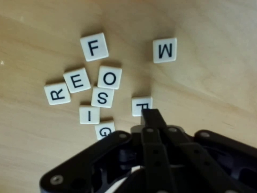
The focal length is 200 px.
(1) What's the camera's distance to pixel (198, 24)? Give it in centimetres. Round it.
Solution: Approx. 16 centimetres
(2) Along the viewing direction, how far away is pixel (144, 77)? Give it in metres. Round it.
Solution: Approx. 0.18 metres
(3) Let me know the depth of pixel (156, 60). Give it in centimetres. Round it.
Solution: Approx. 17 centimetres
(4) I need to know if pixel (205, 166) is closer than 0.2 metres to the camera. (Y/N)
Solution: Y
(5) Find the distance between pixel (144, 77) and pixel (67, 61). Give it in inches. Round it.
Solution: Approx. 3 inches
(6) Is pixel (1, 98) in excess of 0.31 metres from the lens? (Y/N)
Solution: N
